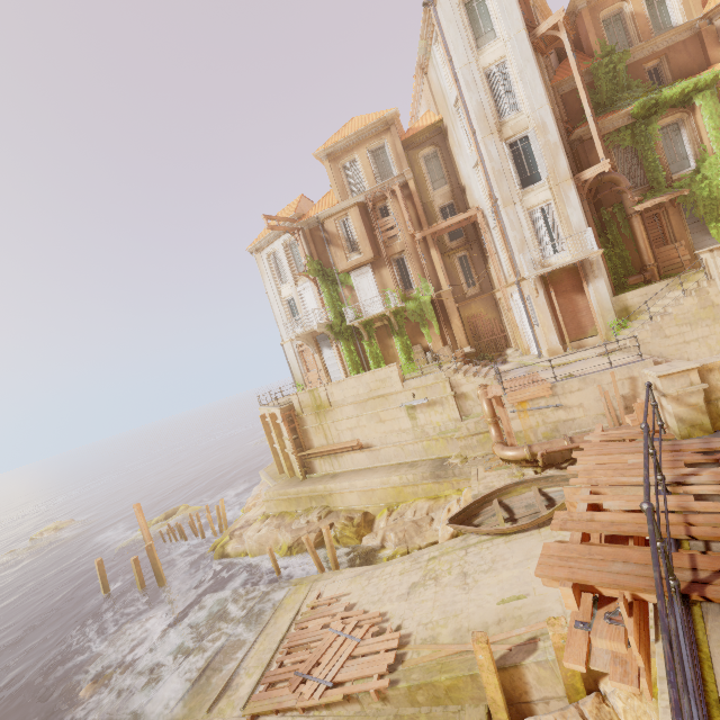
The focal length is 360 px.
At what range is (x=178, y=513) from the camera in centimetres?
3538

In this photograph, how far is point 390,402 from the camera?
69.0 ft

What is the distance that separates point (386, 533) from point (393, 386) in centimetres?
776

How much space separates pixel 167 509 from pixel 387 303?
38.2 meters

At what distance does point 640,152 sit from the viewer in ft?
63.4

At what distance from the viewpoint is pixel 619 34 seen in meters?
21.2

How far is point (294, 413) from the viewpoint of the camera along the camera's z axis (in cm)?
2444

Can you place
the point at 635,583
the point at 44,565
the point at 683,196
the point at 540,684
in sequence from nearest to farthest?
the point at 635,583, the point at 540,684, the point at 683,196, the point at 44,565

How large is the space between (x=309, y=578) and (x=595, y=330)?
62.7ft

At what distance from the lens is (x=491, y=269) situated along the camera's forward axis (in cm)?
2459

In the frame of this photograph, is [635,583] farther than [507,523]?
No

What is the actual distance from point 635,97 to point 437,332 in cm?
1658

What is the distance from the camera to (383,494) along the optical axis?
19859mm

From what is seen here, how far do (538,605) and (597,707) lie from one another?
2507 mm

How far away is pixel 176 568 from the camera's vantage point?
26266 mm

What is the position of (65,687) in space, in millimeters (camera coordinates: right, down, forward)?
(-13662, 15230, 16719)

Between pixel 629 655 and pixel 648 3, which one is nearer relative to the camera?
pixel 629 655

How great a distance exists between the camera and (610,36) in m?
21.3

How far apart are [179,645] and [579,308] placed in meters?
25.3

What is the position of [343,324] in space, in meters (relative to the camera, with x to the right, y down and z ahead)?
(-1.20, -2.61, 26.56)

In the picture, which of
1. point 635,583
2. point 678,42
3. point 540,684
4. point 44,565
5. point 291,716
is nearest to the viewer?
point 635,583

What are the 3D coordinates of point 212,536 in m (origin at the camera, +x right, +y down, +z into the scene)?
(-12.44, 14.80, 30.27)

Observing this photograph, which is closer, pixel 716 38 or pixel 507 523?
pixel 507 523
